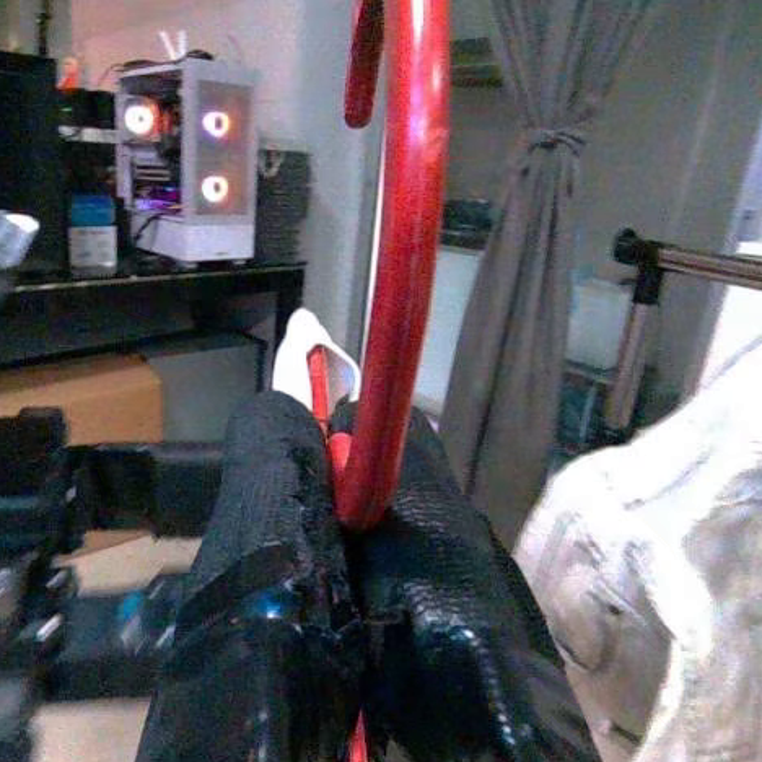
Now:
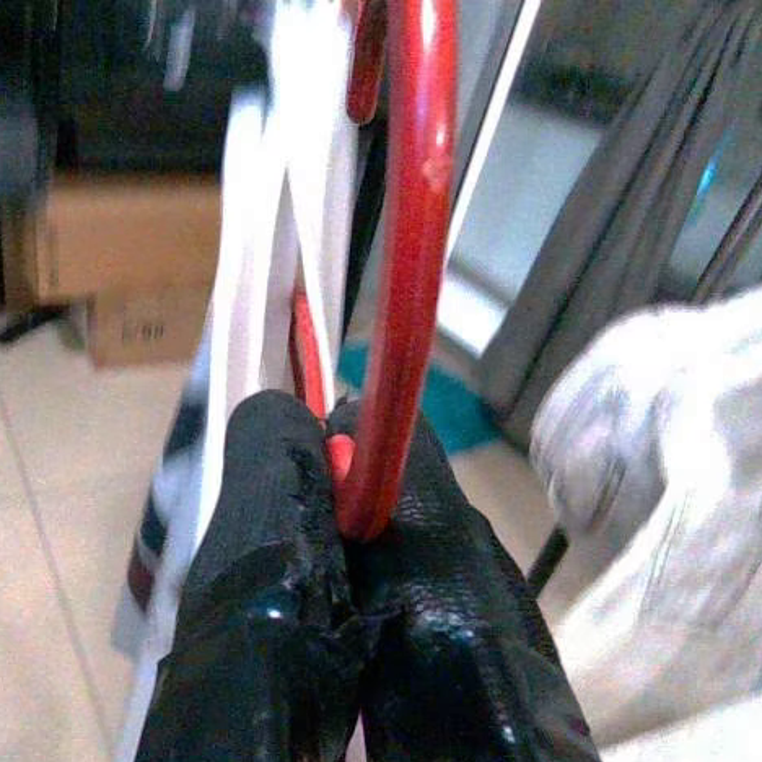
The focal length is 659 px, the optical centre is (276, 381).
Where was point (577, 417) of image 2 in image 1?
[555, 558]
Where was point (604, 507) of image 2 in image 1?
[610, 645]
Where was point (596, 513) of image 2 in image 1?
[601, 651]
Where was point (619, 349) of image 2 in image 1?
[575, 489]
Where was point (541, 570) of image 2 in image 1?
hidden
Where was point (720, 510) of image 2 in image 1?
[718, 643]
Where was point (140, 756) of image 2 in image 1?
on the gripper
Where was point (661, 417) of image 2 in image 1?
[639, 561]
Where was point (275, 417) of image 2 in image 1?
on the gripper
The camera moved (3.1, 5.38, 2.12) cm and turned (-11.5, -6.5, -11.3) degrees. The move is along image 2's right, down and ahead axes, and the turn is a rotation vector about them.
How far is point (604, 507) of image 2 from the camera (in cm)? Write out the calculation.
In image 1: (610, 645)
Lens distortion: small
Corrected for the turn = (610, 645) rotated by (11.5, 6.5, 11.3) degrees = (636, 578)
Disparity in y = 578 - 507 = 71 px
Pixels from centre = 578 - 381 = 197 px
Depth = (focal length * move down - pixels from centre * move ahead) / disparity = (659 * 5.38 - 197 * 2.12) / 71 = (3545.42 - 417.64) / 71 = 3127.78 / 71 = 44.1 cm
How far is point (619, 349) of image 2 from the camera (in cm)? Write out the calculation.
In image 1: (575, 489)
Lens distortion: small
Corrected for the turn = (575, 489) rotated by (11.5, 6.5, 11.3) degrees = (647, 425)
Disparity in y = 425 - 349 = 76 px
Pixels from centre = 425 - 381 = 44 px
Depth = (focal length * move down - pixels from centre * move ahead) / disparity = (659 * 5.38 - 44 * 2.12) / 76 = (3545.42 - 93.28) / 76 = 3452.14 / 76 = 45.4 cm
